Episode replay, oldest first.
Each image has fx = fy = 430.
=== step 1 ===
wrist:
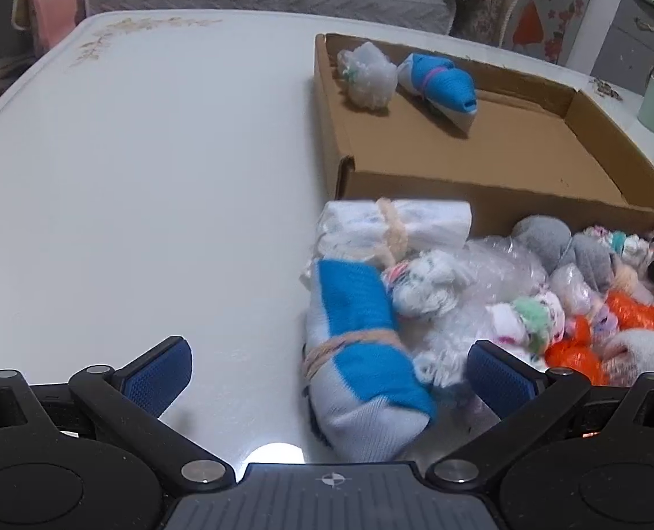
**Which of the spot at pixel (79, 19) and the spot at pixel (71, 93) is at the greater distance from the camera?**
spot at pixel (79, 19)

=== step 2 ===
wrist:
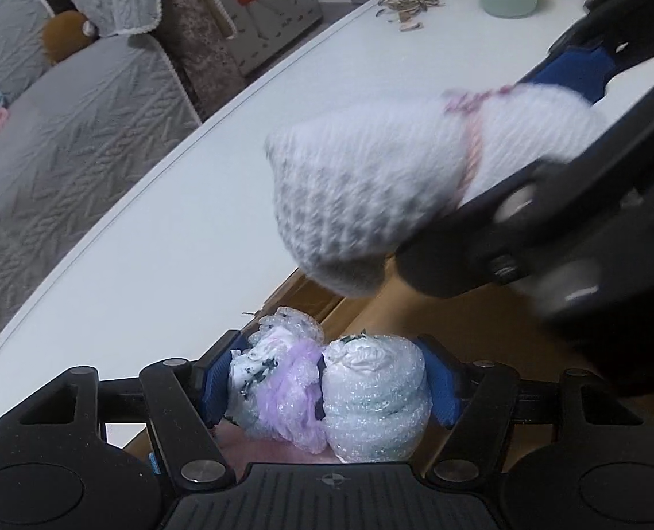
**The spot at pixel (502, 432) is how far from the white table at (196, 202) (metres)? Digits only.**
0.268

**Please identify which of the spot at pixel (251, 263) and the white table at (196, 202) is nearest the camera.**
spot at pixel (251, 263)

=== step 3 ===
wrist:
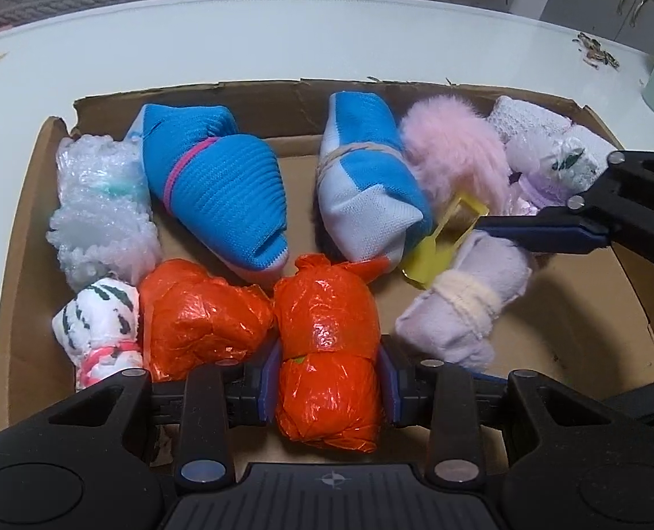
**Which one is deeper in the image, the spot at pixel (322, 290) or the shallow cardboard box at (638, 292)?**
shallow cardboard box at (638, 292)

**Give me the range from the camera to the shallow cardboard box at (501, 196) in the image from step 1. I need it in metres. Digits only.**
0.256

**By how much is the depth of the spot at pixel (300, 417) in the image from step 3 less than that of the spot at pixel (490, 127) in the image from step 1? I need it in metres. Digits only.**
0.268

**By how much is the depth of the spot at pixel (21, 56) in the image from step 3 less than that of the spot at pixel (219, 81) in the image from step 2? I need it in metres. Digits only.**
0.818

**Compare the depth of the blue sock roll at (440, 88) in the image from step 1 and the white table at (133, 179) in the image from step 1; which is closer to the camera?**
white table

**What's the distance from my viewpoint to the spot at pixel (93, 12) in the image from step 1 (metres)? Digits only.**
0.971

